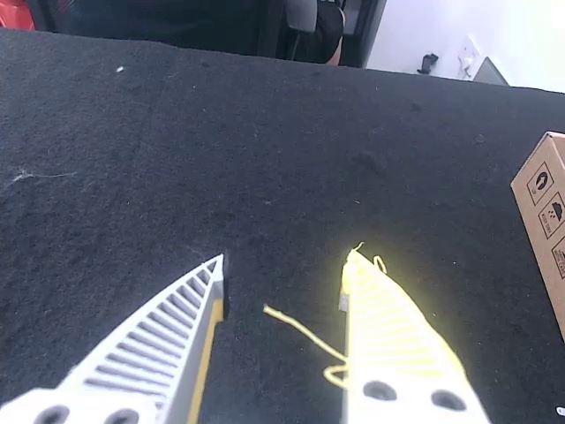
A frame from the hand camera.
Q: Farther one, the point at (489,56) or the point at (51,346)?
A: Farther: the point at (489,56)
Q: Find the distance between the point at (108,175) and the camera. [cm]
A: Roughly 29.5 cm.
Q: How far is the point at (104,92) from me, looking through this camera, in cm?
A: It's roughly 36.7 cm from the lens.
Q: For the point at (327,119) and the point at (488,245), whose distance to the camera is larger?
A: The point at (327,119) is the more distant one.
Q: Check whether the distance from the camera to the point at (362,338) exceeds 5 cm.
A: Yes
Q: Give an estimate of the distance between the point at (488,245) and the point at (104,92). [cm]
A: Approximately 34.1 cm.
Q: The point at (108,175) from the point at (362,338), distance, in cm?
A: roughly 25.1 cm
